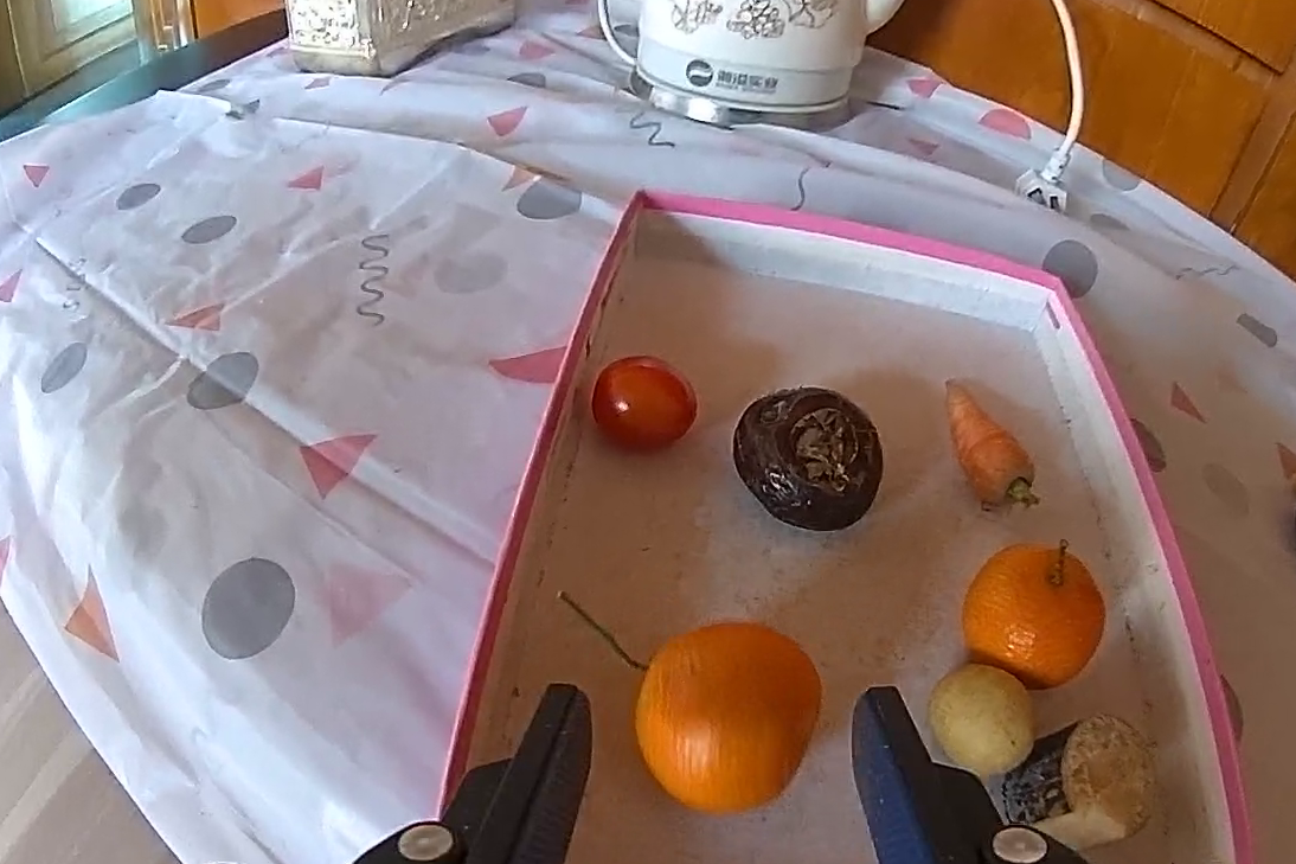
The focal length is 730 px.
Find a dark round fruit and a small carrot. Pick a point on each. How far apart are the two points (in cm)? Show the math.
Dark round fruit: pixel (806, 448), depth ≈ 20.1 cm
Small carrot: pixel (996, 464), depth ≈ 21.9 cm
Difference in the image plane ≈ 6.4 cm
Depth difference = 21.9 - 20.1 = 1.8 cm
Straight-line distance = √(difference in the image plane² + depth difference²) = √(6.4² + 1.8²) = 6.6 cm
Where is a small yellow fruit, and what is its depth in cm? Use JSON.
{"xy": [976, 704], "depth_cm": 16.2}
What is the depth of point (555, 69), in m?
0.44
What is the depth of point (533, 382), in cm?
24.1
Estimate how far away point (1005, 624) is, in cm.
17.1
